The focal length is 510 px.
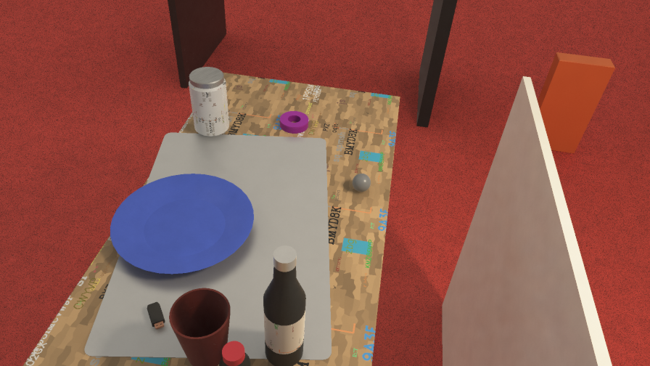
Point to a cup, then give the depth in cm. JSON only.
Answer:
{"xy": [200, 322], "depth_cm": 79.1}

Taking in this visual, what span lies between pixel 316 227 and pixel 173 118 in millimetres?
2041

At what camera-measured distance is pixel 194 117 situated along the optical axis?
1193mm

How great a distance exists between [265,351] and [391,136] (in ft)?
2.159

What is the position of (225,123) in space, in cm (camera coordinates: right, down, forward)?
(-23.6, -14.3, 121.1)

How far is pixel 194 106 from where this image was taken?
3.826 feet

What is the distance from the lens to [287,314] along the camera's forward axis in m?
0.691

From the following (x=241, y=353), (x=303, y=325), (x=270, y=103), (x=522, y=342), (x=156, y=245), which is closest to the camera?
(x=241, y=353)

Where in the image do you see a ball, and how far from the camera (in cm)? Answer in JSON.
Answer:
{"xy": [361, 182], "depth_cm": 107.1}

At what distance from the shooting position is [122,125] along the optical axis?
2743mm

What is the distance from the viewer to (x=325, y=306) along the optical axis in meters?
0.871

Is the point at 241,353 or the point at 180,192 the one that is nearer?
the point at 241,353

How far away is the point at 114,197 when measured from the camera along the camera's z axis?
2330 mm

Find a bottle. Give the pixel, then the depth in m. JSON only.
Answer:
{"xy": [284, 311], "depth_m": 0.688}

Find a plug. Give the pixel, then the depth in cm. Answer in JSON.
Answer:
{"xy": [156, 315], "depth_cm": 82.6}

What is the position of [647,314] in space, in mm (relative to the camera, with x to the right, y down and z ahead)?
(1273, 520, 2004)

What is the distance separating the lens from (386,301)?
1.983 metres

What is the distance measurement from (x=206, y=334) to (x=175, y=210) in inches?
11.74

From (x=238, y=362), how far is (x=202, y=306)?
0.132 metres

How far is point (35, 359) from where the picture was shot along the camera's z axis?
77.1 centimetres

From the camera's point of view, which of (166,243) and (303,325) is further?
(166,243)
